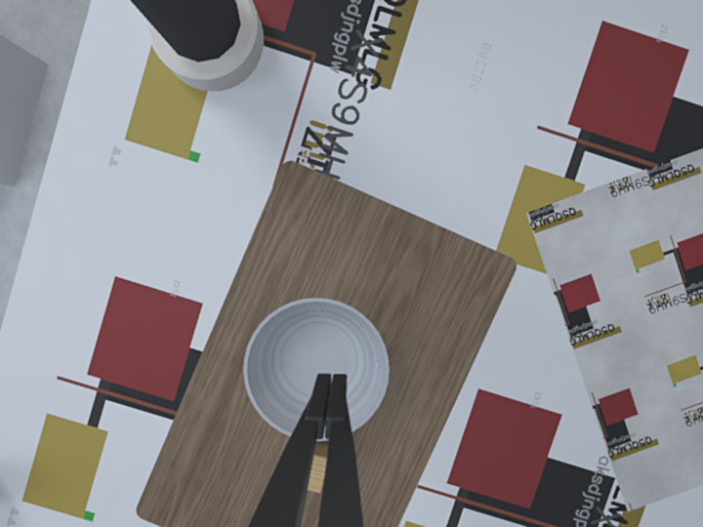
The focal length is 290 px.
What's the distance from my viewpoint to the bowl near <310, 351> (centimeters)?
about 26.1 centimeters
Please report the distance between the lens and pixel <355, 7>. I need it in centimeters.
about 25.4 centimeters
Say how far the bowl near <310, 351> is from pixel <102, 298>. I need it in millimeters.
about 194 millimeters
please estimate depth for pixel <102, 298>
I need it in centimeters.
about 26.2 centimeters
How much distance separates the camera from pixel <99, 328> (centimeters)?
about 26.3 centimeters
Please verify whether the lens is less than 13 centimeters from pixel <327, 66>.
nope
